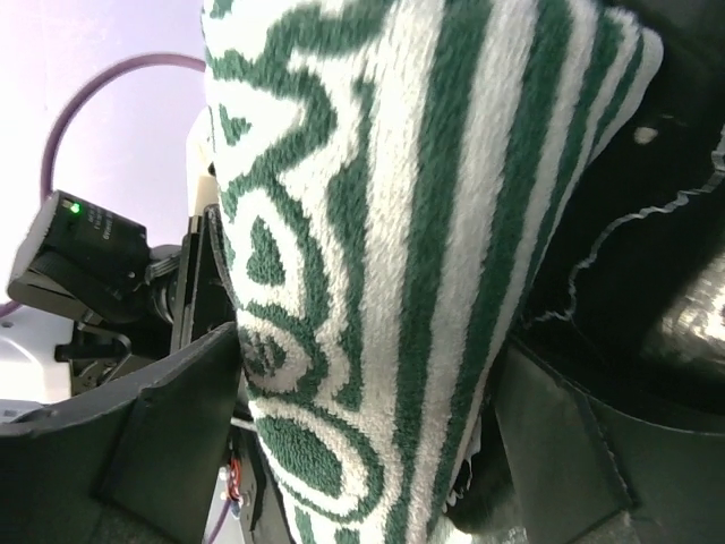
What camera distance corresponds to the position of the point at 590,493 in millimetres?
80

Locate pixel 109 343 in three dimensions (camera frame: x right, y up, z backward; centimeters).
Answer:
(-17.6, -4.6, -30.1)

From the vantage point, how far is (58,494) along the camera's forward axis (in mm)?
61

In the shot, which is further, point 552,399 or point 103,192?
point 103,192

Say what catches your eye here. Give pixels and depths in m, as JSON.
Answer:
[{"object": "towel", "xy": [397, 262], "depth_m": 0.094}]

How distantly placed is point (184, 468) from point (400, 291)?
2.53 inches

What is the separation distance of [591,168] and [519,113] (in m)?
0.055

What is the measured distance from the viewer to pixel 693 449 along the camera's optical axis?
0.054 metres

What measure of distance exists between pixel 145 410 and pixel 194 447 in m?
0.028

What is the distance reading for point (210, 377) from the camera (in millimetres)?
118

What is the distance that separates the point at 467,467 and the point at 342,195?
0.126 m

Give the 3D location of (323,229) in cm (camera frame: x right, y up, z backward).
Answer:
(-0.9, 1.0, -9.5)

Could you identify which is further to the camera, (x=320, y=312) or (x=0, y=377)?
(x=0, y=377)

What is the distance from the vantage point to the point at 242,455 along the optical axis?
1.462 ft

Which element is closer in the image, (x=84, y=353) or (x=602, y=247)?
(x=602, y=247)

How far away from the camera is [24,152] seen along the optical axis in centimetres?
54.7

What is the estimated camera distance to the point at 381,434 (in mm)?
123

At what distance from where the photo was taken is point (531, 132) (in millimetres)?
86
